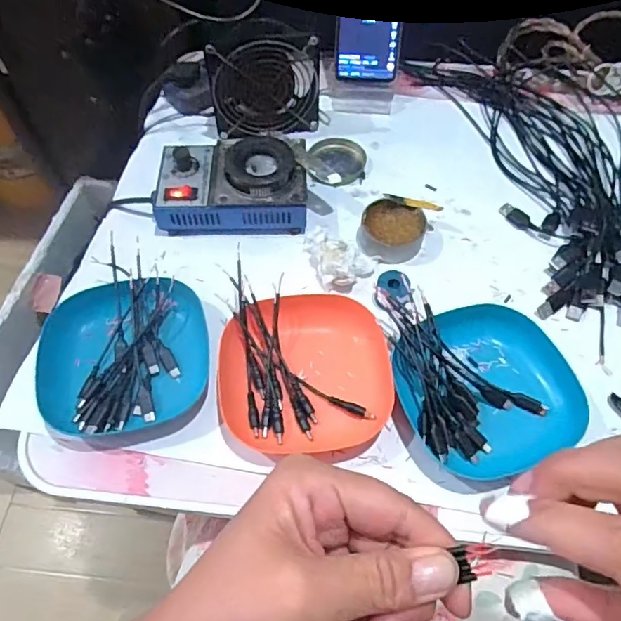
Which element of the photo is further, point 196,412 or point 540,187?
point 540,187

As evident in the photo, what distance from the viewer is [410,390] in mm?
432

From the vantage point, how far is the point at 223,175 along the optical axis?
1.714ft

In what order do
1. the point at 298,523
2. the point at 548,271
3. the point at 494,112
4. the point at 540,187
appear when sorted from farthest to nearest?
1. the point at 494,112
2. the point at 540,187
3. the point at 548,271
4. the point at 298,523

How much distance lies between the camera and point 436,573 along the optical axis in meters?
0.191

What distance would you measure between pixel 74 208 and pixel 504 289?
76.8cm

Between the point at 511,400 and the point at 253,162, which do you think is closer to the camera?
the point at 511,400

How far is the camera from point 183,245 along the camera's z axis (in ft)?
1.776

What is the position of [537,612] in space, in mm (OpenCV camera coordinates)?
(77, 102, 177)

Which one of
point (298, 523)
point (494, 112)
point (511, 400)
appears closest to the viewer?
point (298, 523)

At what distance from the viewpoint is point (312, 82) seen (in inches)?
22.92

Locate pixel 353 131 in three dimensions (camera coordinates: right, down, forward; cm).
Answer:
(5.1, -21.3, 62.0)

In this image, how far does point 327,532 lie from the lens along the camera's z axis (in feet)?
0.675

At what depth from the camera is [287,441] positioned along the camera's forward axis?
416 mm

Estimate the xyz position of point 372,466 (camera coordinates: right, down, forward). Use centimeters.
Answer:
(4.9, 12.3, 40.9)

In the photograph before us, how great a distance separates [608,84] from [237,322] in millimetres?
530

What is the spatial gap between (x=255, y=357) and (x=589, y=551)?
0.313m

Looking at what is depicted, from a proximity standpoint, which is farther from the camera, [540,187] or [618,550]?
[540,187]

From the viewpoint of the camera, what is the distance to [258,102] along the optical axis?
1.926 ft

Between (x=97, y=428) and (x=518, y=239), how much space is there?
17.05 inches

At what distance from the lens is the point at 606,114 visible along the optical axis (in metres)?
0.620

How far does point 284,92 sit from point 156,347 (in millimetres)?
324

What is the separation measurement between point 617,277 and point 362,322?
0.250 metres
